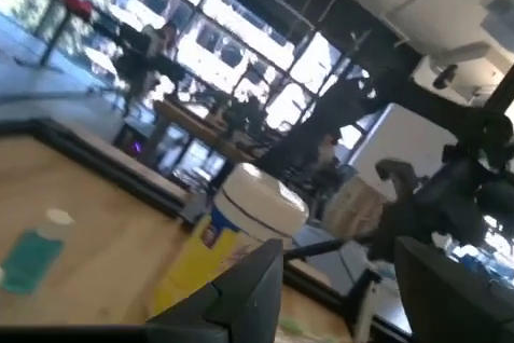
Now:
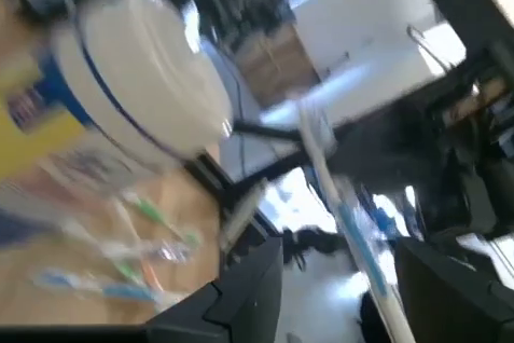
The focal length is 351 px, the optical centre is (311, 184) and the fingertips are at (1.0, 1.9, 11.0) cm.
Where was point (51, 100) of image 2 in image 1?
[219, 227]
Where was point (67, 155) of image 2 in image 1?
[231, 254]
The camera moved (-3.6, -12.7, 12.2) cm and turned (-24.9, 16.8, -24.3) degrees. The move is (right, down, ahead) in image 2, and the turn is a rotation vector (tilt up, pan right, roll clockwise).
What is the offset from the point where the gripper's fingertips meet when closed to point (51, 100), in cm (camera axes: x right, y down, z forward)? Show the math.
Same point in image 1: (219, 227)
Lens distortion: small
With the camera's turn undone = (219, 227) rotated by (24.9, -16.8, 24.3) degrees = (110, -9)
Disparity in y = -9 - 100 = -109 px
Pixels from centre = -9 - 184 = -193 px
Depth = (focal length · move down - pixels from centre · move ahead) / disparity = (351 · (-12.7) - (-193) · 12.2) / (-109) = (-4457.7 - (-2354.6)) / (-109) = -2103.1 / (-109) = 19.3 cm
Right of the camera ≈ -14.5 cm
Down from the camera ≈ -4.7 cm
From the fingertips = (right, down, depth) - fingertips = (-14.5, -4.7, 19.3) - (1.0, 1.9, 11.0) = (-15.5, -6.6, 8.3) cm
Is that point where the fingertips would close? no
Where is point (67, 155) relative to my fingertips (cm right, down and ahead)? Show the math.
Same point in image 1: (231, 254)
Lens distortion: small
With the camera's turn undone = (231, 254) rotated by (24.9, -16.8, 24.3) degrees = (117, 30)
Disparity in y = 30 - 155 = -125 px
Pixels from centre = 30 - 184 = -154 px
Depth = (focal length · move down - pixels from centre · move ahead) / disparity = (351 · (-12.7) - (-154) · 12.2) / (-125) = (-4457.7 - (-1878.8)) / (-125) = -2578.9 / (-125) = 20.6 cm
Right of the camera ≈ -14.5 cm
Down from the camera ≈ -1.7 cm
From the fingertips = (right, down, depth) - fingertips = (-14.5, -1.7, 20.6) - (1.0, 1.9, 11.0) = (-15.5, -3.6, 9.6) cm
Is that point where the fingertips would close? no
